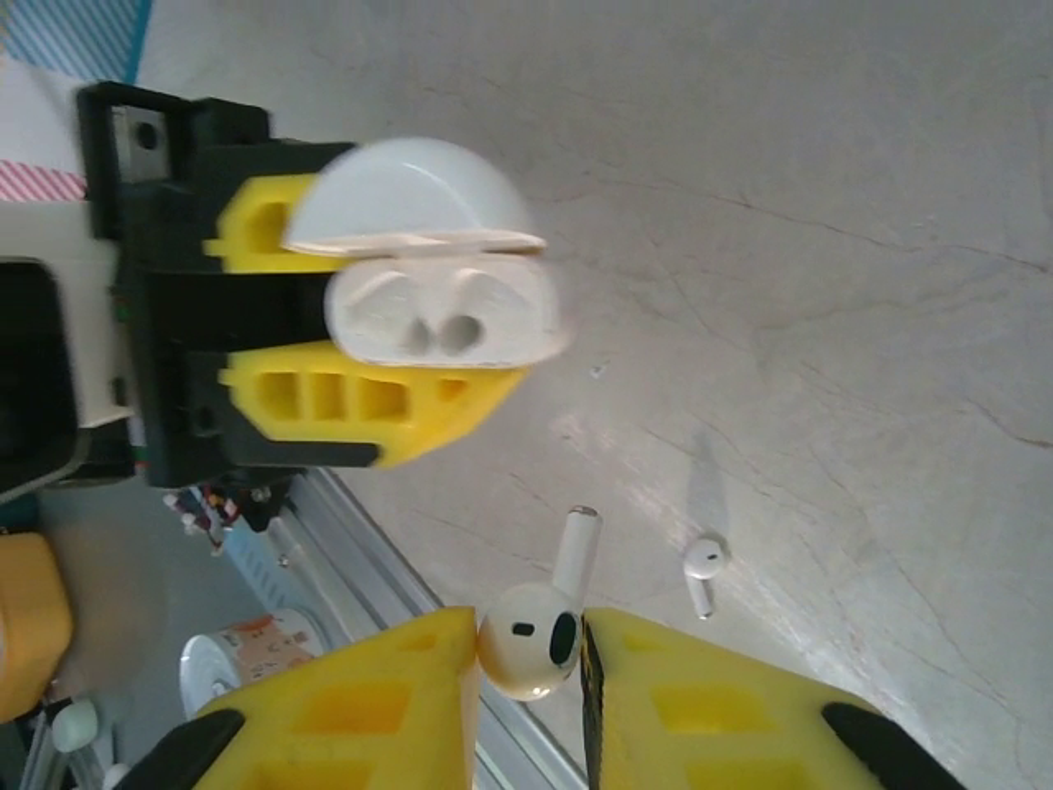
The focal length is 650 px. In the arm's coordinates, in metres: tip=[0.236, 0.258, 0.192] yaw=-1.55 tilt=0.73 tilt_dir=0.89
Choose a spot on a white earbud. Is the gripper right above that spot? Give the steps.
White earbud: pixel (527, 636)
Going straight down, the gripper lands at: (529, 641)
Gap right in the picture: about 0.000 m
Gap up in the picture: about 0.002 m
Picture right, in the arm's axes = (cos(yaw), sin(yaw)) = (cos(-1.55), sin(-1.55)) = (0.021, -1.000)
Picture up, in the arm's axes = (-sin(yaw), cos(yaw)) = (1.000, 0.021)
Move = gap right * picture right + gap up * picture up = 0.000 * (0.021, -1.000) + 0.002 * (1.000, 0.021) = (0.002, 0.000) m
New position = tip + move = (0.236, 0.258) + (0.002, 0.000) = (0.238, 0.258) m
Distance to move = sqrt(0.002^2 + 0.000^2) = 0.002 m
Lined up (within 0.02 m)? 0.002 < 0.02, so yes
